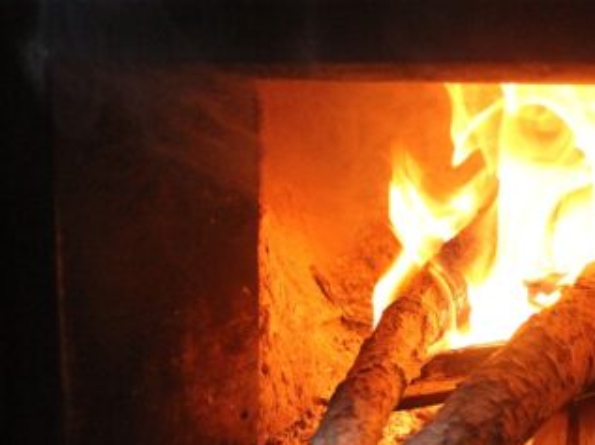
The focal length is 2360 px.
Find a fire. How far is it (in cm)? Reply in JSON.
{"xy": [522, 194], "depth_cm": 158.7}
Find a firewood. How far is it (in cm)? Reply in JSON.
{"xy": [363, 415], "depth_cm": 146.7}
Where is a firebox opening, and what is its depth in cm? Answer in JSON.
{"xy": [293, 301], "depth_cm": 168.2}
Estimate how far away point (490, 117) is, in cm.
157.0
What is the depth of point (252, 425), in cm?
164.2
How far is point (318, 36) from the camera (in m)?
1.324
